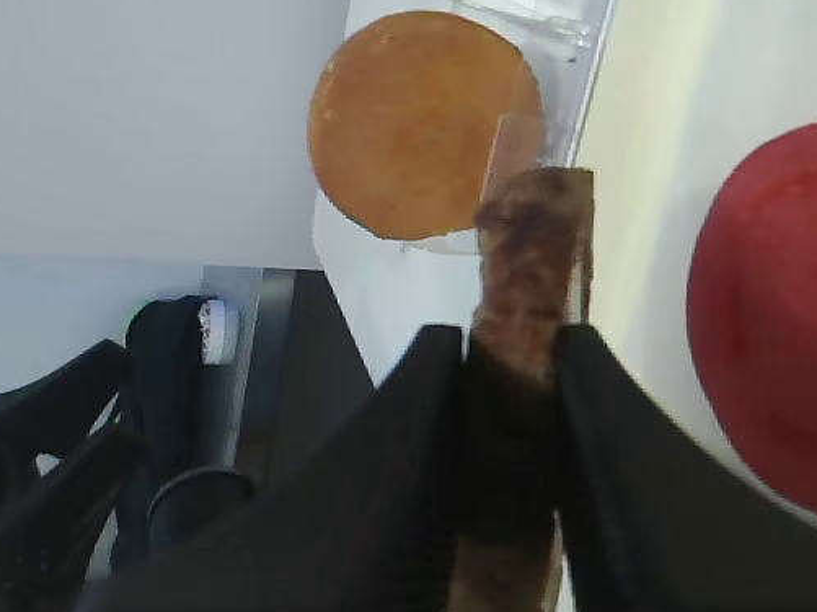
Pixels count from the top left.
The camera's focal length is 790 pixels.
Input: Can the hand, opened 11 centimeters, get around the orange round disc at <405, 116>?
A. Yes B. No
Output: A
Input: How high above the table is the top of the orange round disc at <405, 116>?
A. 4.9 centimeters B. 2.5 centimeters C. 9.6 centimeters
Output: C
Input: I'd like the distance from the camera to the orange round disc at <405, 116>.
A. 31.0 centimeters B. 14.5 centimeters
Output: A
